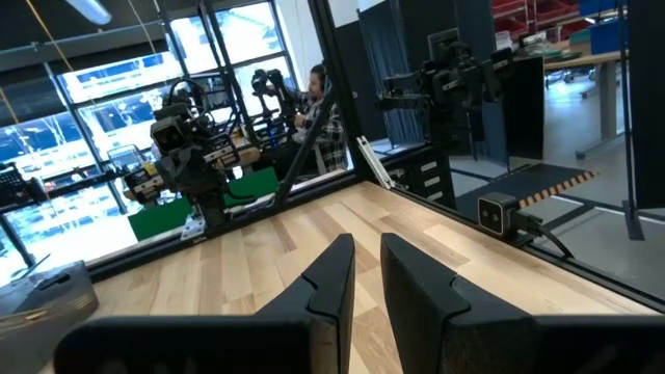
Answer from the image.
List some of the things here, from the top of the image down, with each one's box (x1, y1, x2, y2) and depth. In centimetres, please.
- black drawer cabinet: [388, 153, 456, 209], 88.9 cm
- wooden workbench: [94, 182, 654, 373], 55.4 cm
- small black camera: [478, 192, 521, 238], 42.3 cm

